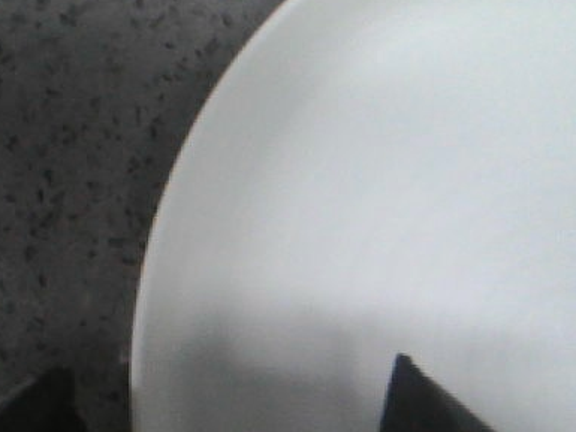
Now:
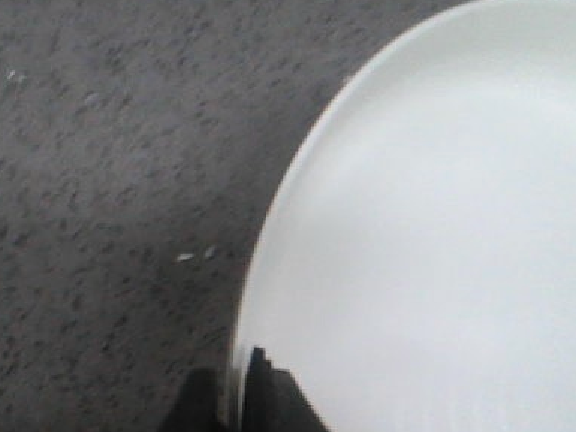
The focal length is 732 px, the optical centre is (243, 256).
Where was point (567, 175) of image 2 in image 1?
out of view
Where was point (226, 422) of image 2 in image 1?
on the gripper
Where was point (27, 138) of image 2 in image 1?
out of view
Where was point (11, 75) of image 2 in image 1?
out of view
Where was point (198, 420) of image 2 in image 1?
on the gripper
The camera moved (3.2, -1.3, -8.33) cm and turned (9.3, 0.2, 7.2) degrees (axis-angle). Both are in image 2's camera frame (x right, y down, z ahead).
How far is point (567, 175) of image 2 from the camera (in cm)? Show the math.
Same point in image 1: out of view, so can't triangulate
Depth ~ 18.7 cm
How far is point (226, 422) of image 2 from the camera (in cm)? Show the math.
Same point in image 1: it moves with the camera, so can't triangulate
Depth ~ 11.7 cm
